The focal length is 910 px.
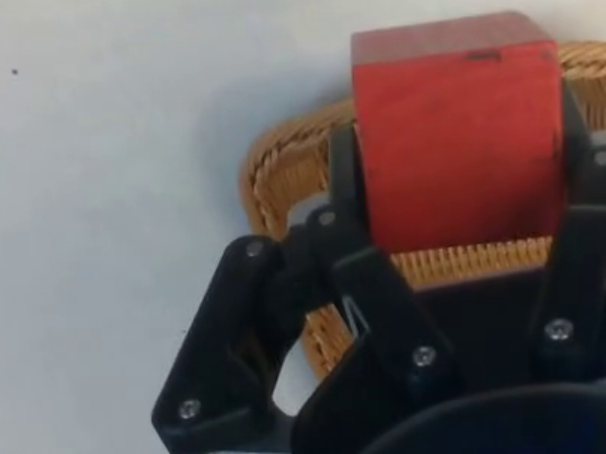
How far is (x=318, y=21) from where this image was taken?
45.0 centimetres

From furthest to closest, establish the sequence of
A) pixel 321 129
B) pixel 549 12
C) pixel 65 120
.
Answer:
pixel 65 120
pixel 549 12
pixel 321 129

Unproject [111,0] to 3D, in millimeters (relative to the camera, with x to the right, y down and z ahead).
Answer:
(-91, -108, 449)

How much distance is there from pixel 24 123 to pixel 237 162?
0.111 m

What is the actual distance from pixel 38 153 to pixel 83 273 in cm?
8.2

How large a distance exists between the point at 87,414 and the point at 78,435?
0.073 feet

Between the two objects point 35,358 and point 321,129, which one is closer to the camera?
point 321,129

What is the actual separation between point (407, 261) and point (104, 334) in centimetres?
19.7

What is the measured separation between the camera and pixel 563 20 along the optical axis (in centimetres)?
44.4

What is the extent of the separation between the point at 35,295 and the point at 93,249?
0.053m

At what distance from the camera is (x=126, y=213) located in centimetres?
51.9

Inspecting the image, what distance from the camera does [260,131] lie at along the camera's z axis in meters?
0.485

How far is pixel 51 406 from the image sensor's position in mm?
610

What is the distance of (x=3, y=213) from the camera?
0.522m

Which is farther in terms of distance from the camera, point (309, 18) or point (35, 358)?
point (35, 358)

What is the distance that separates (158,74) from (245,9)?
0.057 metres

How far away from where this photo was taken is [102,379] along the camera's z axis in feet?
1.949

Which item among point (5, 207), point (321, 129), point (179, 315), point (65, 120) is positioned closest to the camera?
point (321, 129)

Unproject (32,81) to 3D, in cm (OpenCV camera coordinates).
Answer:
(-13.6, -7.3, 47.5)

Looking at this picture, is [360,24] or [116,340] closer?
[360,24]

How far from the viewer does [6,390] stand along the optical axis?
1.976 ft

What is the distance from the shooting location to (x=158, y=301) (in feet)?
1.823

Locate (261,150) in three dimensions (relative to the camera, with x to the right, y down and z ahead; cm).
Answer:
(-1.9, -3.5, 41.6)
